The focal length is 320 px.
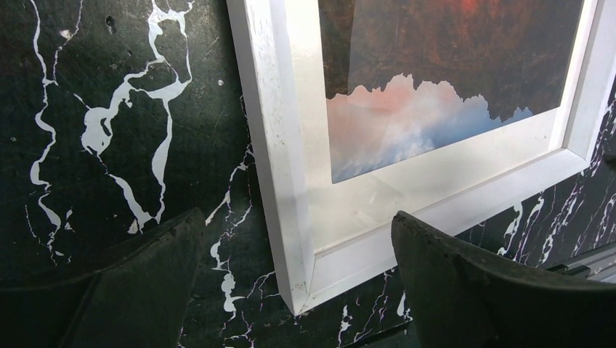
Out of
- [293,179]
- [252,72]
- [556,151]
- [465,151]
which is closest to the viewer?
[252,72]

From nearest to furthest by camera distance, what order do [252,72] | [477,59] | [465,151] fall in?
[252,72]
[477,59]
[465,151]

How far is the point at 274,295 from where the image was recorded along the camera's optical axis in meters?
0.21

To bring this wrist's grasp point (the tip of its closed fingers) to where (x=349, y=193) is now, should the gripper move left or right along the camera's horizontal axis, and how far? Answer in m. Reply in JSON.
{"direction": "right", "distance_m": 0.033}

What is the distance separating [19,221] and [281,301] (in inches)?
5.91

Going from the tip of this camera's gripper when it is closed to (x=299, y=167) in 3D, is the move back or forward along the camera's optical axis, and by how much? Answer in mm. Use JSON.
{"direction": "forward", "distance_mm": 25}

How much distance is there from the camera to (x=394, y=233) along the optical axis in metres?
0.14

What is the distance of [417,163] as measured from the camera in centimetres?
22.5

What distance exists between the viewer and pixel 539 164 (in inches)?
11.87

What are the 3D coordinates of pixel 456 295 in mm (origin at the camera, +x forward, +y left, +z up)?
(86, -43, -33)

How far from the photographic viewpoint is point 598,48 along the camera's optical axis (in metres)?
0.27

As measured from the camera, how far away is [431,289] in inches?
4.06

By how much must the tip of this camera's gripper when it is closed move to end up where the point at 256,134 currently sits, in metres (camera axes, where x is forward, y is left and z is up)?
(0.008, 0.021, 0.039)

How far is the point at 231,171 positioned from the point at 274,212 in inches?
1.27

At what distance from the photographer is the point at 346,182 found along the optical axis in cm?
20.0

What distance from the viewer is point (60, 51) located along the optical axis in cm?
12.0

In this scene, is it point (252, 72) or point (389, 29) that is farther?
point (389, 29)

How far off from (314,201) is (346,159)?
0.03 m

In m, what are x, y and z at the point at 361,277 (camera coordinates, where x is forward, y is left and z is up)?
(0.208, -0.039, -0.066)

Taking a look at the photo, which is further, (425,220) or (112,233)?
(425,220)

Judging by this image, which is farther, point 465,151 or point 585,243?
point 585,243

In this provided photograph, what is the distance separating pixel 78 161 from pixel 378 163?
0.16m

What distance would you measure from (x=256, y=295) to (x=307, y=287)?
38 millimetres

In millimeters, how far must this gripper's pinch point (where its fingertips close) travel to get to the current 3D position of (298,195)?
26

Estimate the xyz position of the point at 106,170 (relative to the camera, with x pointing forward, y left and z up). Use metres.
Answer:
(0.140, 0.088, 0.003)

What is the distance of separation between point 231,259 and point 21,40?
137 mm

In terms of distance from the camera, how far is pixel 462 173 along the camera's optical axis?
0.26m
